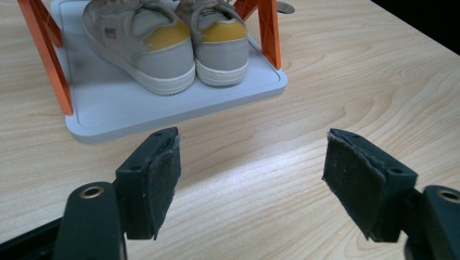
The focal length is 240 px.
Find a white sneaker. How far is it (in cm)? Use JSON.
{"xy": [212, 18], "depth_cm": 23.3}
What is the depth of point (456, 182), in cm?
25.0
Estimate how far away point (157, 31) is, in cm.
21.1
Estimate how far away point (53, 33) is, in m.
0.244
